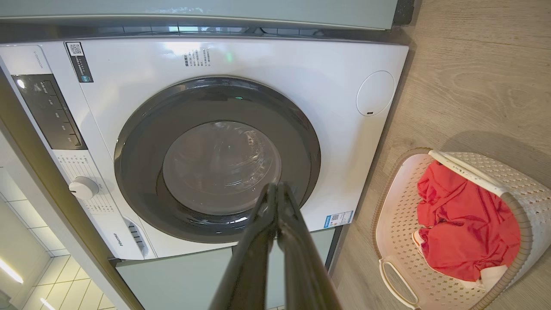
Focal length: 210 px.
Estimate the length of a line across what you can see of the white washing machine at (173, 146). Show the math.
Real span ≈ 81.8 cm
Opposite edges: (49, 151), (378, 139)
Apparent span = √((378 − 49)² + (151 − 139)²) = 329 px
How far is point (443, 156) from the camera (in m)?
0.328
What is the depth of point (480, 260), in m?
0.349
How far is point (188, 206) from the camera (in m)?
0.594
